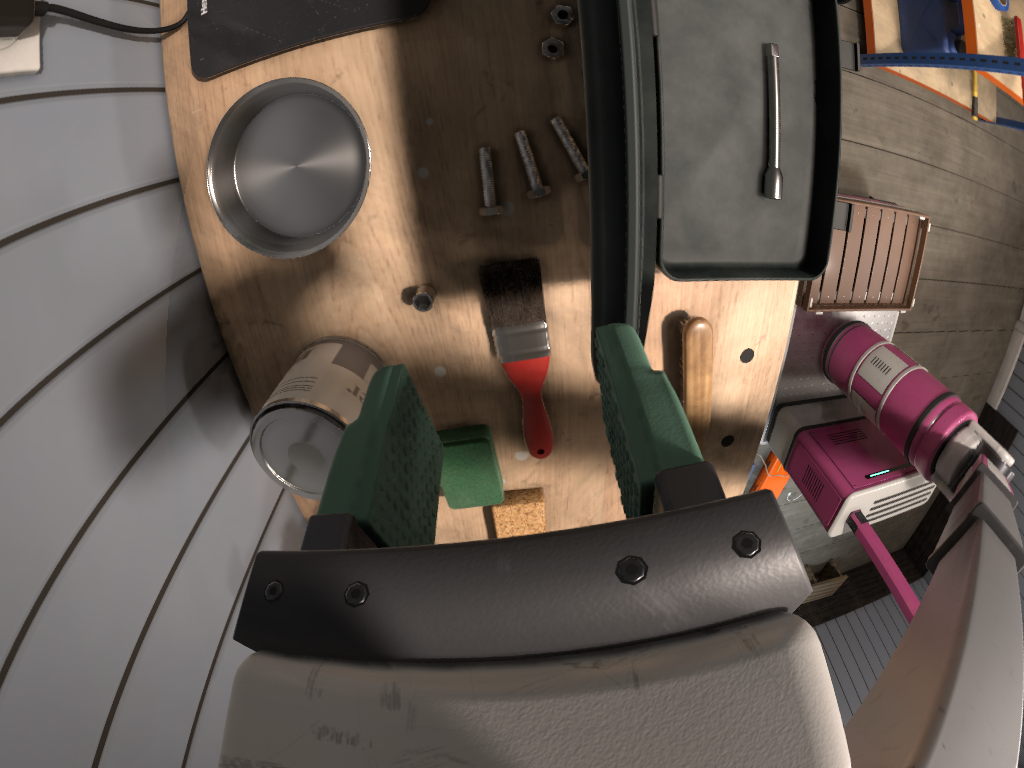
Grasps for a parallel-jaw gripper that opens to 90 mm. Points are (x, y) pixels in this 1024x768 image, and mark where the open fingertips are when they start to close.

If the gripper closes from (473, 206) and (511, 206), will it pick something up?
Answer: Yes

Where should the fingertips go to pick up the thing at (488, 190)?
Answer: [[467, 182], [508, 180]]

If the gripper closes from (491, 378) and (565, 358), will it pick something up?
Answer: Yes

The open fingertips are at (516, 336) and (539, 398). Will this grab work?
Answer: No

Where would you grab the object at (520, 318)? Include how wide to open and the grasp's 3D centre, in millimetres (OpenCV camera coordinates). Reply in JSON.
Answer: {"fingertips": [[490, 355], [556, 345]], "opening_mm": 64, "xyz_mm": [11, -32, 421]}

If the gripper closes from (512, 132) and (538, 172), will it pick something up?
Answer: No

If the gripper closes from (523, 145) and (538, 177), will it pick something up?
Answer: No

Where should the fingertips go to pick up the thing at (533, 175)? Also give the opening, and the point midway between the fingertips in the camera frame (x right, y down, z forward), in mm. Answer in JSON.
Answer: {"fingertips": [[510, 166], [548, 158]], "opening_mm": 32, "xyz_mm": [14, -181, 329]}

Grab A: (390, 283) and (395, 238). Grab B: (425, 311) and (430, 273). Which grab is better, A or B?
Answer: B

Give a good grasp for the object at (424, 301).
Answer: [[406, 284], [446, 301]]

